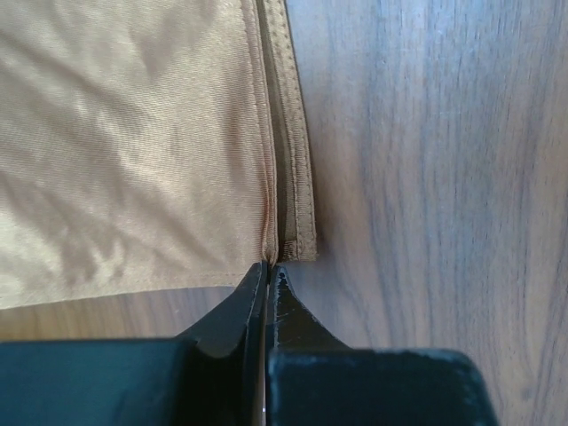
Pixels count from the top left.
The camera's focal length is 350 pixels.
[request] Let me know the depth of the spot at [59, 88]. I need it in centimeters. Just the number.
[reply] 14.7
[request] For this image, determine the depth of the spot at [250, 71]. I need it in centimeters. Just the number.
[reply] 13.2
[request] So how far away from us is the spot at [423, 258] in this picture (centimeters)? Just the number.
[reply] 14.7
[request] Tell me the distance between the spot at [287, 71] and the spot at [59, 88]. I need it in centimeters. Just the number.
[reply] 10.0
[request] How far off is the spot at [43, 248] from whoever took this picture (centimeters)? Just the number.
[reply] 17.9
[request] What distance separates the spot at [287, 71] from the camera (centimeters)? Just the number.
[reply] 13.0
